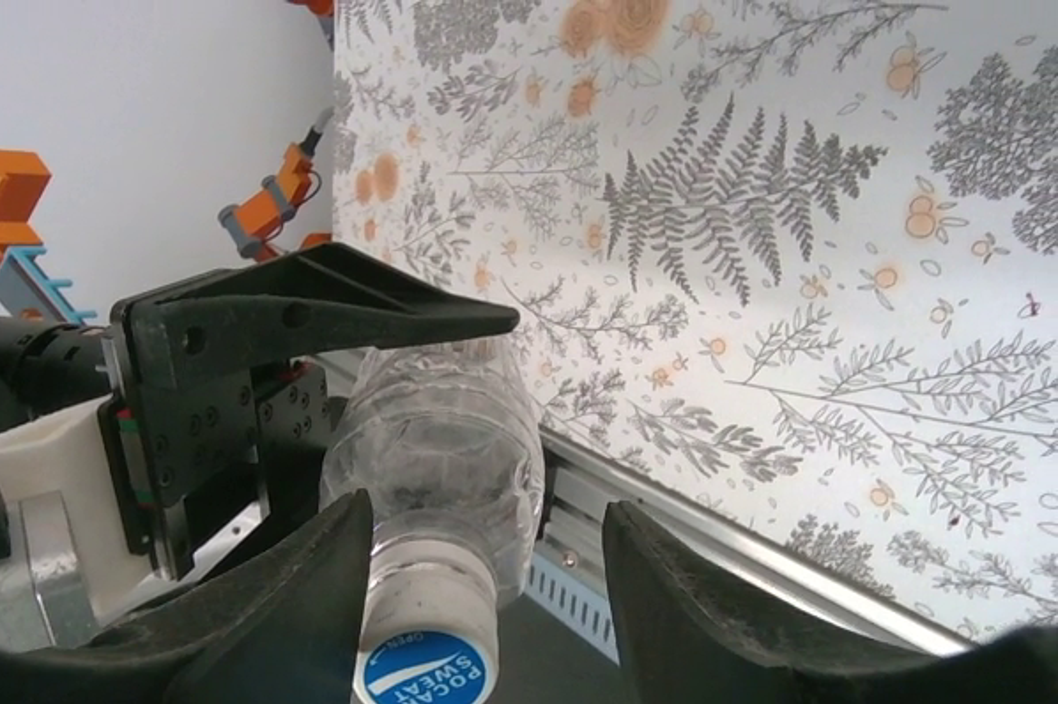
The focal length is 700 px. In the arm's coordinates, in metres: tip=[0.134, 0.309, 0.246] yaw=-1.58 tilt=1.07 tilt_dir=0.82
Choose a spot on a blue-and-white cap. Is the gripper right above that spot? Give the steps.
Blue-and-white cap: at (429, 669)
Spot straight below the gripper: (944, 392)
Offset right in the image ≈ 0.010 m (measured in the arm's xy plane; from this camera angle, the point appears left of the landing spot)
Offset up in the image ≈ -0.026 m
Image right, in the arm's axes = (cos(yaw), sin(yaw)) = (cos(-1.58), sin(-1.58)) = (-0.009, -1.000)
Image up, in the arm's axes = (-sin(yaw), cos(yaw)) = (1.000, -0.009)
Move = offset right × image right + offset up × image up = 0.010 × (-0.009, -1.000) + (-0.026) × (1.000, -0.009) = (-0.026, -0.010) m
New position = tip + move = (0.134, 0.309) + (-0.026, -0.010) = (0.108, 0.299) m
Distance to move = √((-0.026)² + (-0.010)²) = 0.028 m
Lined up (within 0.02 m)? 0.028 ≥ 0.02, so no
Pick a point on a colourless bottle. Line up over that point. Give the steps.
Colourless bottle: at (436, 451)
Spot straight below the gripper: (944, 392)
Offset right in the image ≈ -0.033 m
Offset up in the image ≈ 0.004 m
Image right, in the arm's axes = (cos(yaw), sin(yaw)) = (cos(-1.58), sin(-1.58)) = (-0.009, -1.000)
Image up, in the arm's axes = (-sin(yaw), cos(yaw)) = (1.000, -0.009)
Move = offset right × image right + offset up × image up = -0.033 × (-0.009, -1.000) + 0.004 × (1.000, -0.009) = (0.004, 0.033) m
New position = tip + move = (0.134, 0.309) + (0.004, 0.033) = (0.138, 0.342) m
Distance to move = √(0.004² + 0.033²) = 0.033 m
Lined up before moving (within 0.02 m)? 0.033 ≥ 0.02, so no
